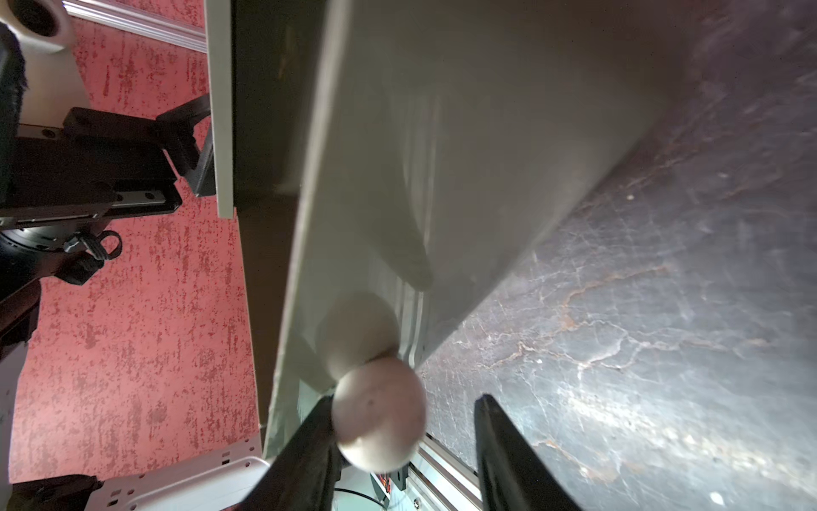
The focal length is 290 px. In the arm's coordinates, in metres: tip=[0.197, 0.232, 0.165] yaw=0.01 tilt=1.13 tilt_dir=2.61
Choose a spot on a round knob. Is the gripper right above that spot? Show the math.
Round knob: pixel (379, 416)
Where the gripper would land: (635, 345)
Error right in the picture ≈ 0.010 m (measured in the arm's xy plane; from this camera angle, the point appears left of the landing spot)
Error up in the picture ≈ 0.007 m (measured in the arm's xy plane; from this camera angle, the point appears below the landing spot)
Picture right, in the arm's axes = (cos(yaw), sin(yaw)) = (cos(0.01), sin(0.01)) = (1.000, 0.010)
Picture up, in the arm's axes = (-sin(yaw), cos(yaw)) = (-0.010, 1.000)
Move = error right × picture right + error up × picture up = 0.010 × (1.000, 0.010) + 0.007 × (-0.010, 1.000) = (0.010, 0.007) m
New position = tip + move = (0.197, 0.232) + (0.010, 0.007) = (0.207, 0.239) m
Distance to move = √(0.010² + 0.007²) = 0.012 m
Lined up (within 0.02 m)? 0.012 < 0.02, so yes
